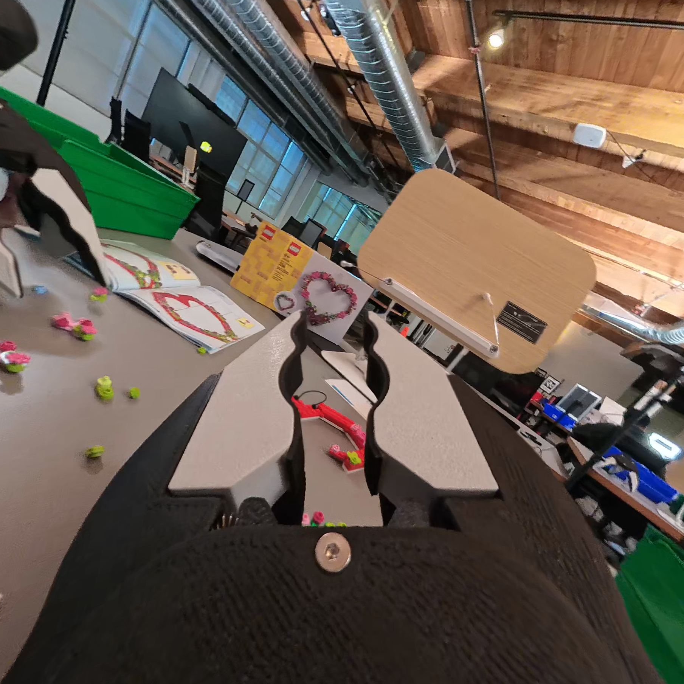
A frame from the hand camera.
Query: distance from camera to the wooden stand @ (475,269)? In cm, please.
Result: I'd say 50.4cm.
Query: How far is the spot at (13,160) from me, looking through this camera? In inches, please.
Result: Close to 9.0in.
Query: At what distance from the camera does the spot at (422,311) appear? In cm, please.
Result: It's 49.1cm away.
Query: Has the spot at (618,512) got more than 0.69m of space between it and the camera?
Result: Yep
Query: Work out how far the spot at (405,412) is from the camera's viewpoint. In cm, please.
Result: 8.2cm from the camera.
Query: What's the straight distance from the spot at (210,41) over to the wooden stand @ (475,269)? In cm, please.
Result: Best guess: 690.8cm.
